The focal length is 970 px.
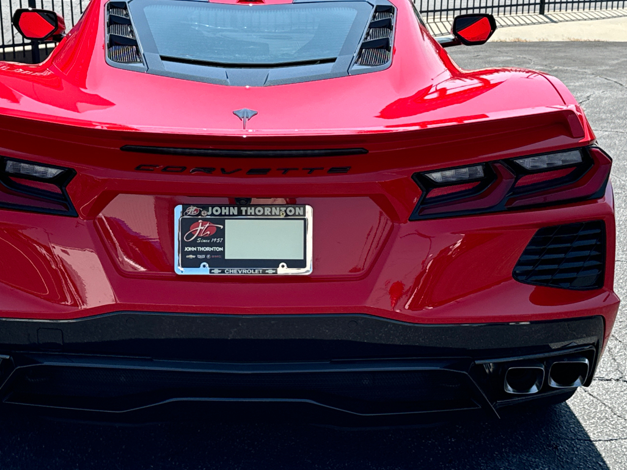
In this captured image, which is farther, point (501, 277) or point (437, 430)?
point (437, 430)

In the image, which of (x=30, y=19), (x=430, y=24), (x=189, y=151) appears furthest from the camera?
(x=430, y=24)

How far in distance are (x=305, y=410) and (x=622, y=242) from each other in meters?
3.34

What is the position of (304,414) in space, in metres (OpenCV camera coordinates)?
(-0.02, 0.47, 2.57)

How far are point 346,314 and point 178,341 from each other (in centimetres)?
43

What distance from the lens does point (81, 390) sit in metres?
2.58

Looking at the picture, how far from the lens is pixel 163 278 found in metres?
2.44

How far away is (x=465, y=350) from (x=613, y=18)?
16308 millimetres

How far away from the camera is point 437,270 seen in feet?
8.23

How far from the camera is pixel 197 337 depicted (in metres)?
2.44

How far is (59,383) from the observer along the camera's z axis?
258cm

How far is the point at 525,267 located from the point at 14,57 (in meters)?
10.2

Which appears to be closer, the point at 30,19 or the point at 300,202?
the point at 300,202

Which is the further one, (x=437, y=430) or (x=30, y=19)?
(x=30, y=19)

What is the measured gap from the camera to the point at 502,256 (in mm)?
2565

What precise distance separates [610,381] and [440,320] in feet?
4.87

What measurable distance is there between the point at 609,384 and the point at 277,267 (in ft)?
5.89

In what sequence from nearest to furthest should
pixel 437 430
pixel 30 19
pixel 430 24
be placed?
pixel 437 430 < pixel 30 19 < pixel 430 24

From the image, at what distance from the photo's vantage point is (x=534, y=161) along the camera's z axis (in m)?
2.59

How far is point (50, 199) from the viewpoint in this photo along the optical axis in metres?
2.46

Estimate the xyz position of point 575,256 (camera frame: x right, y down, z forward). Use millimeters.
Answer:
(703, 56, 2666)

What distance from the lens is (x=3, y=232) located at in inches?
97.0

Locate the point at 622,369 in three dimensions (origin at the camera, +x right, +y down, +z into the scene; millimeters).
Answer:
(1180, 515, 3827)
